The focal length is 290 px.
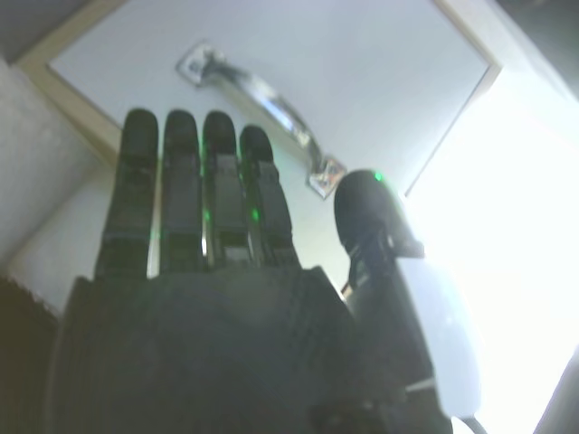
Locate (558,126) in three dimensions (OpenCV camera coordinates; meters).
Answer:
(0.506, -0.203, 0.513)

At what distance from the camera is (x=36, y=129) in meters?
0.225

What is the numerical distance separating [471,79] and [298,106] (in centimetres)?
18.2

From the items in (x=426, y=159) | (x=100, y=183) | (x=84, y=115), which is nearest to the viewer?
(x=84, y=115)

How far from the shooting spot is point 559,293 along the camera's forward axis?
0.497m

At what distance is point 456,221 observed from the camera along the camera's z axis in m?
0.459

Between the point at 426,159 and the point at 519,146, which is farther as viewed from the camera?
the point at 519,146

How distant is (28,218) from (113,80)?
21.9 cm

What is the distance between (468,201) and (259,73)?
0.408 m

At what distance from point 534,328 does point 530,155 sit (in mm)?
307

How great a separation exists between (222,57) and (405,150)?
16.3cm

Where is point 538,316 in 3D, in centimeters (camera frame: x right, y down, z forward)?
(43.9, 14.7, 48.7)

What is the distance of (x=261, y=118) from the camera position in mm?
203

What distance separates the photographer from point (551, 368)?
493mm

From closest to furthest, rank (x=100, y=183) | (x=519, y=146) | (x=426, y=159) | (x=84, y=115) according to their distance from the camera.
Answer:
1. (x=84, y=115)
2. (x=426, y=159)
3. (x=100, y=183)
4. (x=519, y=146)

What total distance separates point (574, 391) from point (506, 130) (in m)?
0.501

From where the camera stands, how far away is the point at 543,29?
515 millimetres

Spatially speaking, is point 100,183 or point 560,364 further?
point 560,364

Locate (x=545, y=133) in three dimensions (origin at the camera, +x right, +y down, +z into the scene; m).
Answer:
(0.471, -0.185, 0.505)

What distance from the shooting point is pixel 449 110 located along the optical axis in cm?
25.8

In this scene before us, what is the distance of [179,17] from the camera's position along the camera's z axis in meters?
0.200

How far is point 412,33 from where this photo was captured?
0.826 feet

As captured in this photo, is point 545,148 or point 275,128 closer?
point 275,128
